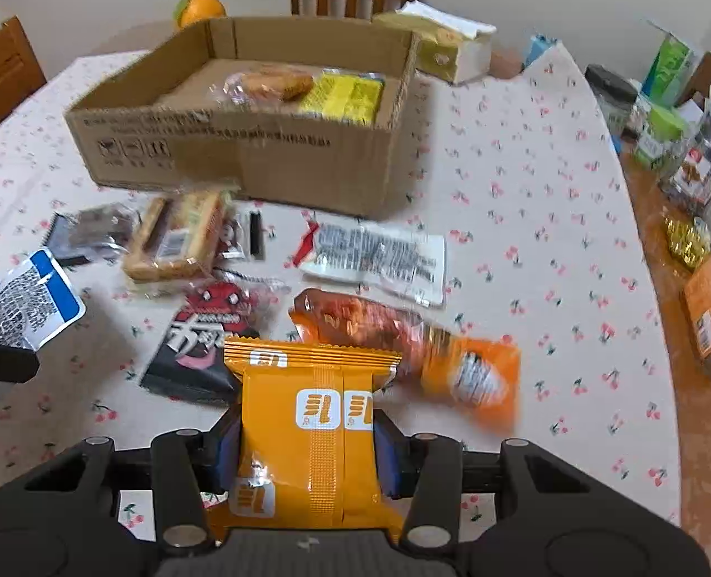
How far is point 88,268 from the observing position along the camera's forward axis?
0.829ft

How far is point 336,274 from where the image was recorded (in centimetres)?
25.0

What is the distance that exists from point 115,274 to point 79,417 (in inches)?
4.14

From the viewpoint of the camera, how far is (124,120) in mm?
244

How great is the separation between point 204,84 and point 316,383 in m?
0.394

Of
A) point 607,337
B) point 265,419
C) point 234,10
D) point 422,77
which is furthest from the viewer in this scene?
point 234,10

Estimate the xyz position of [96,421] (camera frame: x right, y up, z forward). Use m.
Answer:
(-0.143, -0.073, 0.189)

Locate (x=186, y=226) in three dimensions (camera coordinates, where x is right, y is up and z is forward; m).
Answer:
(-0.106, 0.041, 0.245)

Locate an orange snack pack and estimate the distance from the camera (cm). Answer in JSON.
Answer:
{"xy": [314, 440], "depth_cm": 12.0}

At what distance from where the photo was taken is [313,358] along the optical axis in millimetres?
144

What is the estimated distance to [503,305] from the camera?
26.0cm

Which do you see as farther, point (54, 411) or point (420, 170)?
point (420, 170)

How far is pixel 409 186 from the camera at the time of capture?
1.051 feet

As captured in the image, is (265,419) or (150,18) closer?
(265,419)

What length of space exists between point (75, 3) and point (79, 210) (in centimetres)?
160.5

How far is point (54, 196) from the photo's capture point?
29.8 centimetres

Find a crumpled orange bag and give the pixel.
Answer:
(406,351)

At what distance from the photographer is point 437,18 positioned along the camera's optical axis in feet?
1.515
